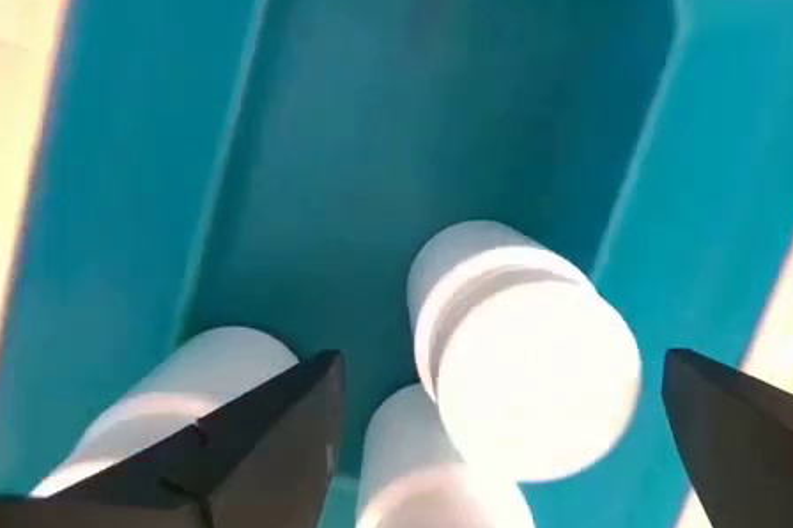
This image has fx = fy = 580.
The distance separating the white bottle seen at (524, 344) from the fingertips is 1.6 cm.
